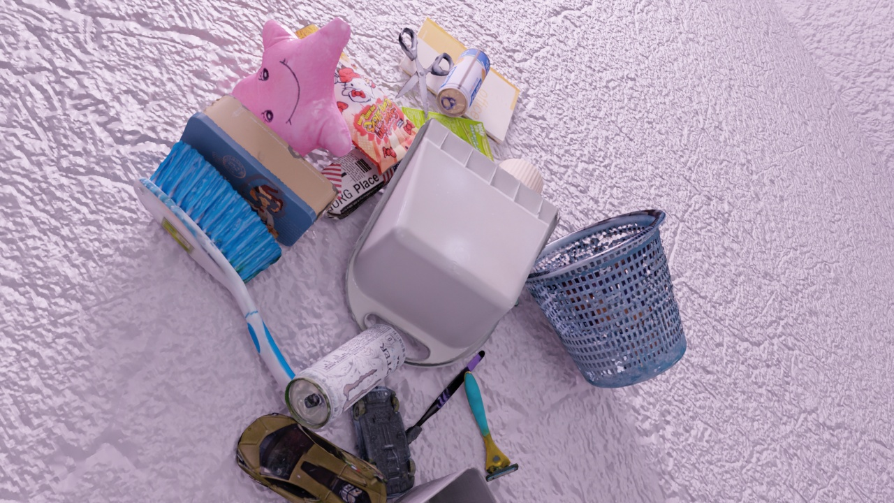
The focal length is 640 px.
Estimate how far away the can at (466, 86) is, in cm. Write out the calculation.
Edges: (481, 50), (444, 114)
Real size ≈ 11.3 cm
Size in pixels = √((481 - 444)² + (114 - 50)²) = 74 px
Distance = focal length × real size / size in pixels = 640 × 11.3 / 74 = 97.7 cm
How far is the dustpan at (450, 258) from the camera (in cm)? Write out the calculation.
Edges: (513, 175), (406, 362)
Real size ≈ 27.0 cm
Size in pixels = √((513 - 406)² + (362 - 175)²) = 215 px
Distance = focal length × real size / size in pixels = 640 × 27.0 / 215 = 80.4 cm
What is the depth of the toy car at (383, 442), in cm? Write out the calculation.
Edges: (369, 391), (397, 497)
Real size ≈ 12.0 cm
Size in pixels = √((397 - 369)² + (497 - 391)²) = 110 px
Distance = focal length × real size / size in pixels = 640 × 12.0 / 110 = 69.8 cm
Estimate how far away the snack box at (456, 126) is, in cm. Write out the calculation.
Edges: (401, 106), (489, 144)
Real size ≈ 14.3 cm
Size in pixels = √((489 - 401)² + (144 - 106)²) = 96 px
Distance = focal length × real size / size in pixels = 640 × 14.3 / 96 = 95.3 cm
